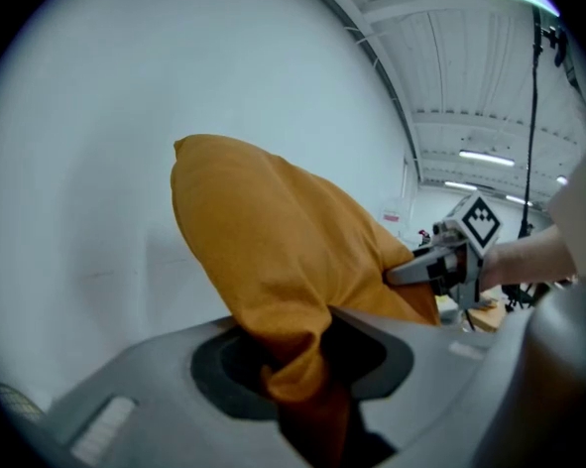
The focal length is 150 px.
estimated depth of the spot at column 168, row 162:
312 millimetres
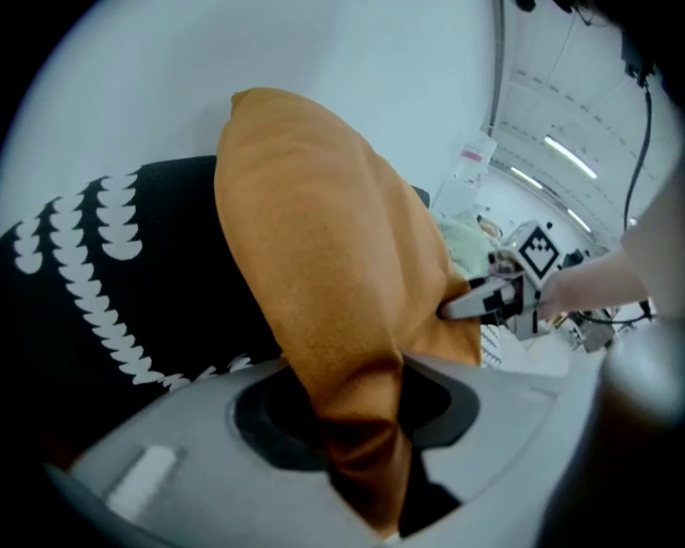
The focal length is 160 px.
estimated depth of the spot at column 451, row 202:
1151 millimetres
